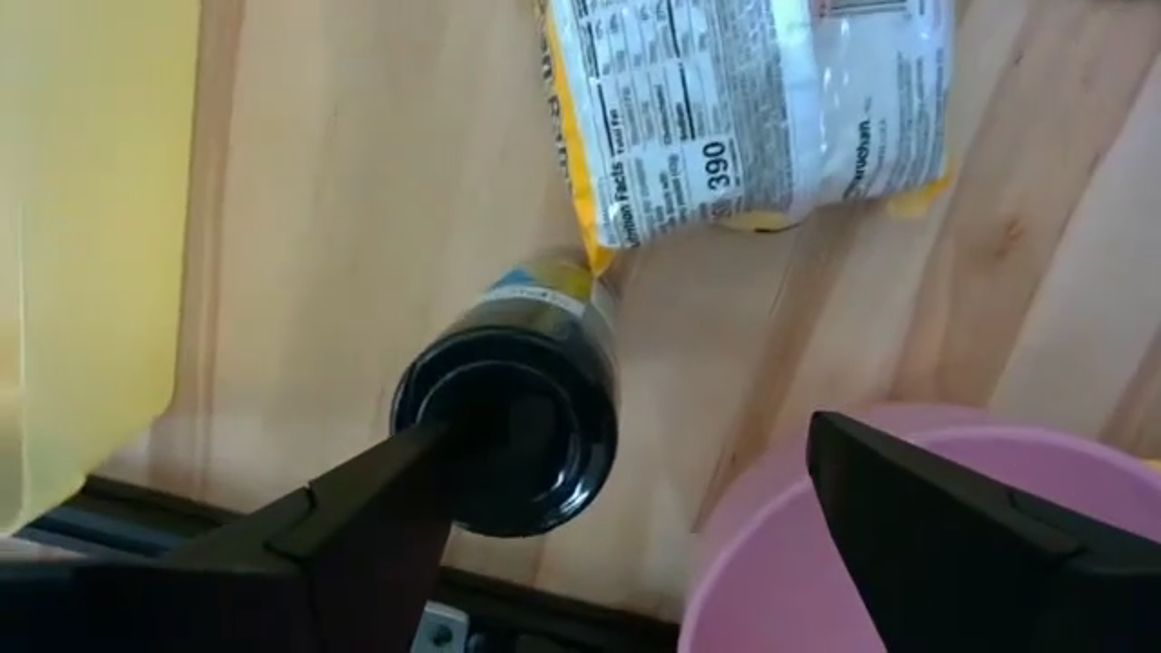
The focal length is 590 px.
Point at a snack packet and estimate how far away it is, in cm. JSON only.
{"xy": [753, 109], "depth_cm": 14.4}
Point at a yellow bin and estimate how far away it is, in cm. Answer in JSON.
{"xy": [82, 236], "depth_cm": 16.3}
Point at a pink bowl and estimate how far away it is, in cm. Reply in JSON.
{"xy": [784, 572], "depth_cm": 20.3}
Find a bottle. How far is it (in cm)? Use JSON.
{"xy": [510, 427], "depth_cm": 10.5}
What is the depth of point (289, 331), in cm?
21.7
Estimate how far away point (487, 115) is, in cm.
19.4
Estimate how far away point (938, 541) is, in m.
0.074
